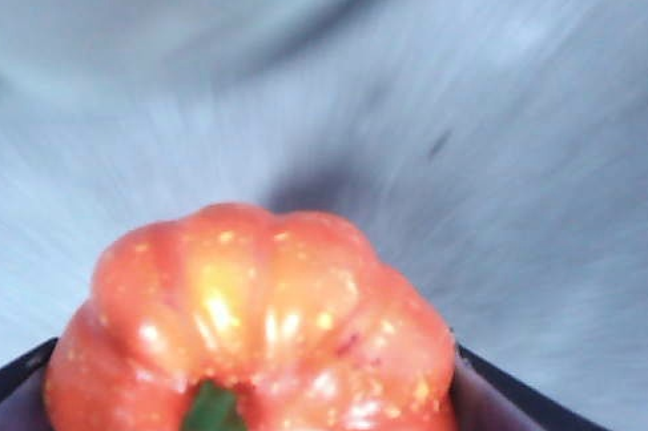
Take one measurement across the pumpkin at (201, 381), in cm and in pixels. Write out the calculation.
Real size: about 7.2 cm
Edge pixels: (45, 381), (450, 381)
Size in the image = 450 - 45 = 405 px
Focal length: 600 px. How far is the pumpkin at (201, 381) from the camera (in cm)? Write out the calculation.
Depth = focal length * real size / size in the image = 600 * 7.2 / 405 = 10.7 cm
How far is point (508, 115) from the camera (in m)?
0.187
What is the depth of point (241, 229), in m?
0.108
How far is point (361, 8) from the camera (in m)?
0.187
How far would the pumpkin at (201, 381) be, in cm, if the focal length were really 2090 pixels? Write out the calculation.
Depth = focal length * real size / size in the image = 2090 * 7.2 / 405 = 37.2 cm
